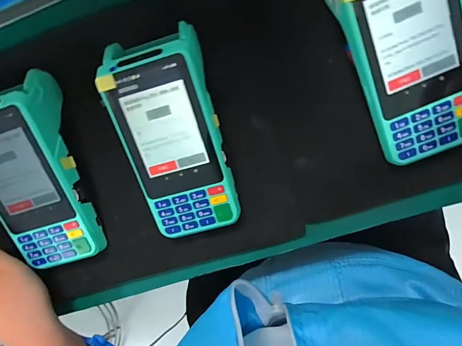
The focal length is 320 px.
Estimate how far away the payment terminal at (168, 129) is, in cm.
26.9
